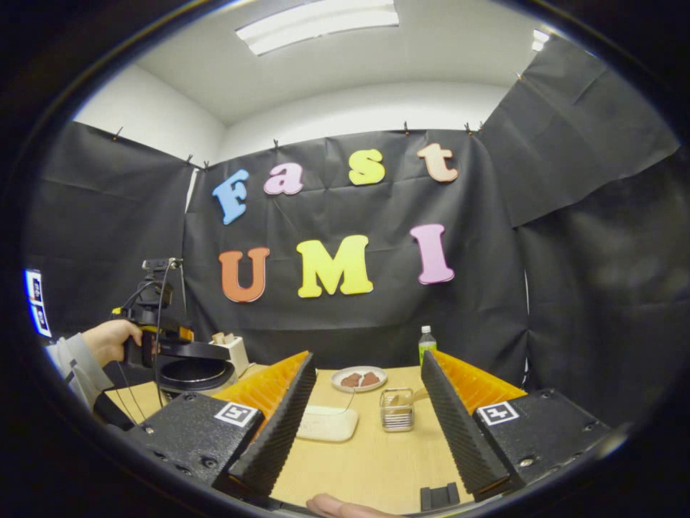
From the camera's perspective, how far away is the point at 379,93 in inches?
64.70

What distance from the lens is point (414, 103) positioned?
153.6cm

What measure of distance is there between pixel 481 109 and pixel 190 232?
2.542 m

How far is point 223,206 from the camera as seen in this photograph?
1.198 m

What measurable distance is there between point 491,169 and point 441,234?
53.9 centimetres

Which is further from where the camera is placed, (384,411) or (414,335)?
(414,335)

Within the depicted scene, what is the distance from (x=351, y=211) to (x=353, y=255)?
243mm

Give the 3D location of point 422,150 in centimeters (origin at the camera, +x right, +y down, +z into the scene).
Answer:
(41.2, -67.6, 108.5)

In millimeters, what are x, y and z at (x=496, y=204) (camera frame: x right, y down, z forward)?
(736, -310, 931)

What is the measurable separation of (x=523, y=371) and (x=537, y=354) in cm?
15.8

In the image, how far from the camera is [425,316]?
0.943 m

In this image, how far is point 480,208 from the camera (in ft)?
3.147

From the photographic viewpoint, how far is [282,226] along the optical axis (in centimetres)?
114.0

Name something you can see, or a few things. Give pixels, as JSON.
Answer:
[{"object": "wire-mesh chopstick holder", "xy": [397, 410]}]

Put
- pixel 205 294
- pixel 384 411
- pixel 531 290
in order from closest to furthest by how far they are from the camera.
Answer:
pixel 384 411 < pixel 531 290 < pixel 205 294

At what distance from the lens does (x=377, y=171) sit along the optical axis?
43.90 inches

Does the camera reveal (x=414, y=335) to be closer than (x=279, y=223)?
Yes

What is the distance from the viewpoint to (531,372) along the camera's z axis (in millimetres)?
713
